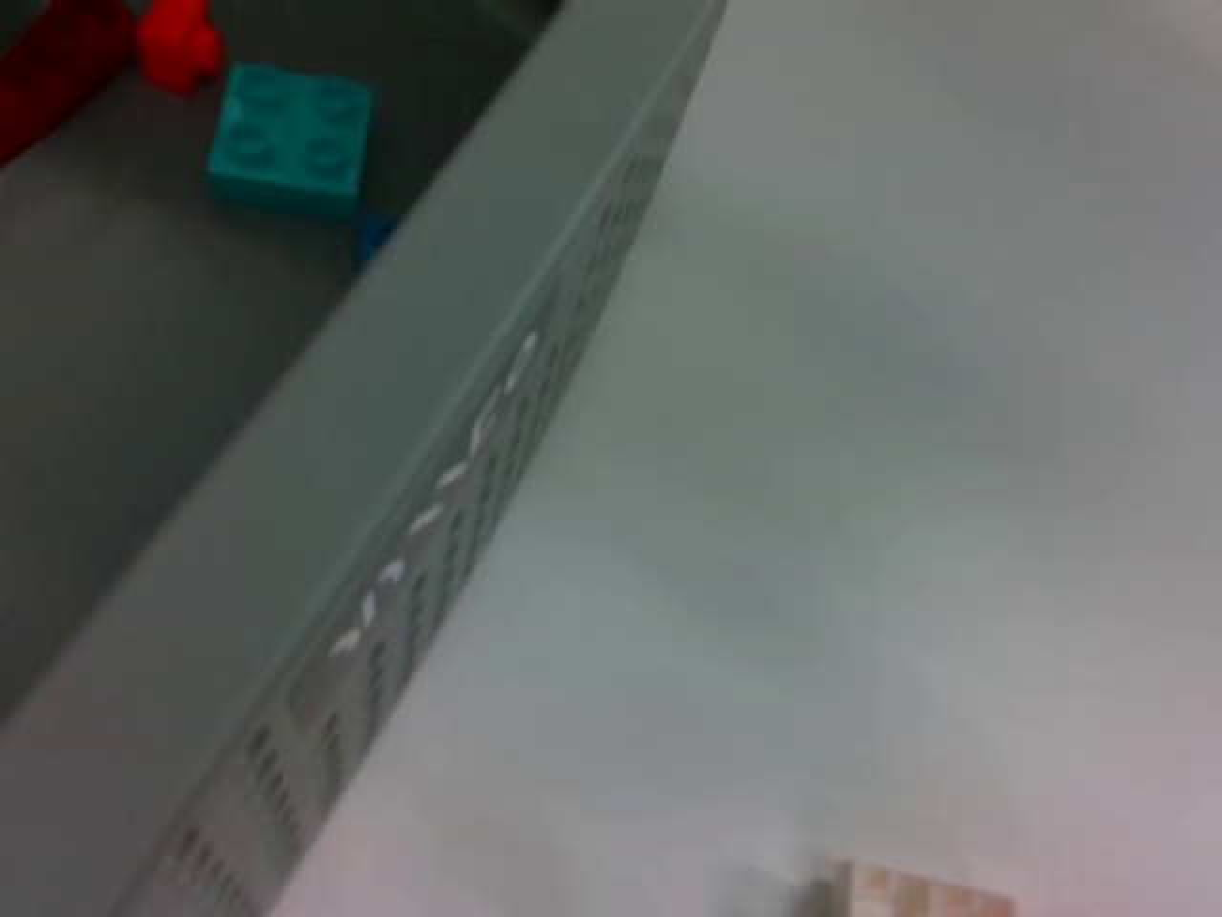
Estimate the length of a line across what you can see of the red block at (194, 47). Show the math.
True span: about 1.8 cm
Endpoints: (140, 47), (224, 47)
Span in the image = 224 - 140 = 84 px
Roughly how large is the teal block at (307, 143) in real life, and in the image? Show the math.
True span: about 3.0 cm
Endpoints: (218, 128), (363, 153)
Span in the image = sqrt((363 - 218)^2 + (153 - 128)^2) = 147 px
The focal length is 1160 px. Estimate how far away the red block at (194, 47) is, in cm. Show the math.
Distance from the camera = focal length * true span / span in the image = 1160 * 1.8 / 84 = 24.9 cm
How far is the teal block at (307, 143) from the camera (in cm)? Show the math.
Distance from the camera = focal length * true span / span in the image = 1160 * 3.0 / 147 = 23.7 cm
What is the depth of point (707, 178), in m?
0.290
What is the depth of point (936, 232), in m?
0.297
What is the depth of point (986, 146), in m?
0.314
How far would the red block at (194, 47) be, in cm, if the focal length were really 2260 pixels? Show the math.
Distance from the camera = focal length * true span / span in the image = 2260 * 1.8 / 84 = 48.4 cm
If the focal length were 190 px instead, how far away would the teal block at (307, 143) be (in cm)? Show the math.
Distance from the camera = focal length * true span / span in the image = 190 * 3.0 / 147 = 3.9 cm
